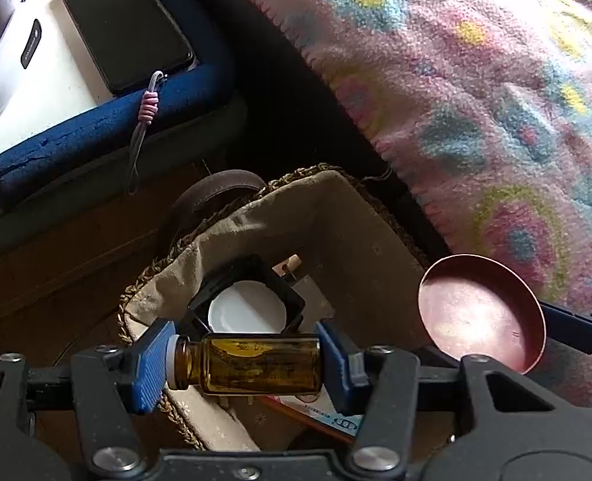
is the phone seen at (126, 25) behind point (443, 23) depth-wise
Yes or no?
Yes.
Which is at a greater distance from the camera, the lid seen at (481, 320) or point (235, 154)? Tell me briefly.
I think point (235, 154).
How far from the camera would you say the blanket-covered bed seen at (481, 19) is? [centimeters] Tell me briefly.
The depth is 28.4 cm.
I'd like the distance from the camera to the cloth-lined woven basket seen at (327, 208). [centimeters] Tell me briefly.
Roughly 31.4 cm from the viewpoint.
I want to know how far point (565, 271) is from the camera. [centimeters] Tell me briefly.
Point (565, 271) sits about 25.1 cm away.
Can you tell me whether point (526, 180) or point (581, 31) is closer to the camera? Tell me briefly.
Point (526, 180), it seems.
